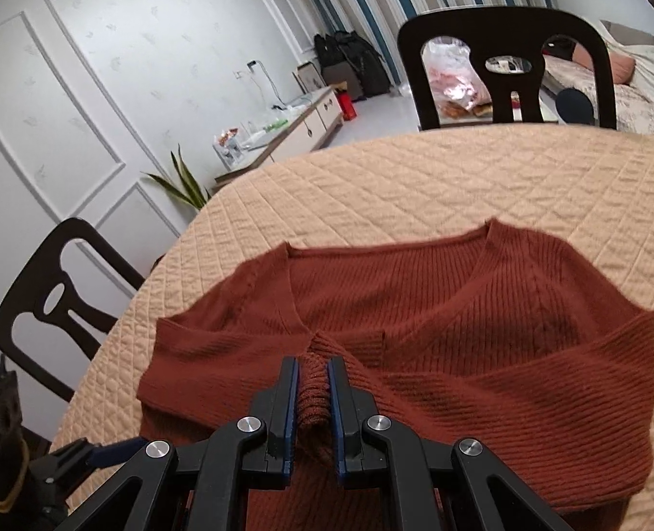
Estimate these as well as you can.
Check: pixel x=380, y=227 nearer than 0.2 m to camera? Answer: No.
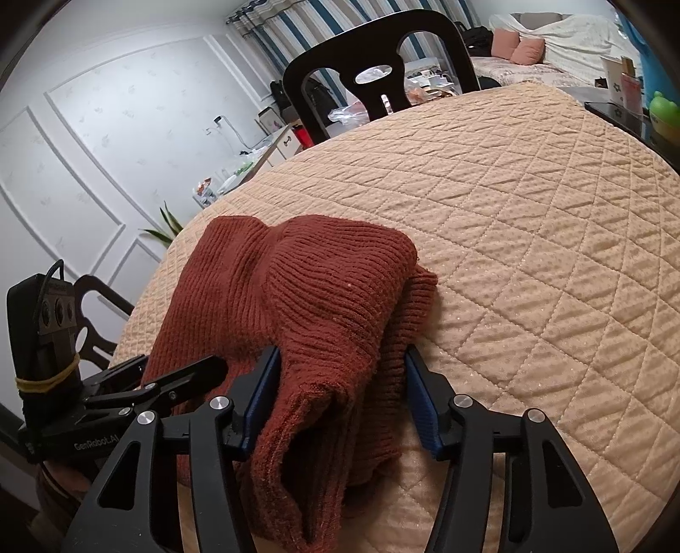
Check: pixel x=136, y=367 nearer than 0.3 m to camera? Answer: Yes.
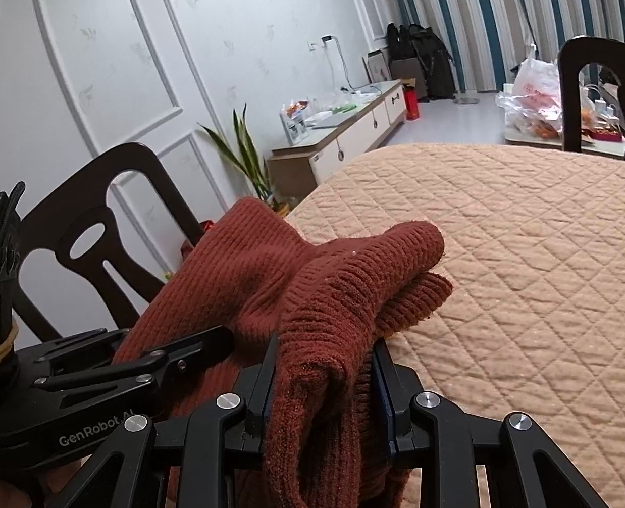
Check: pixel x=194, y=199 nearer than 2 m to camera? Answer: Yes.
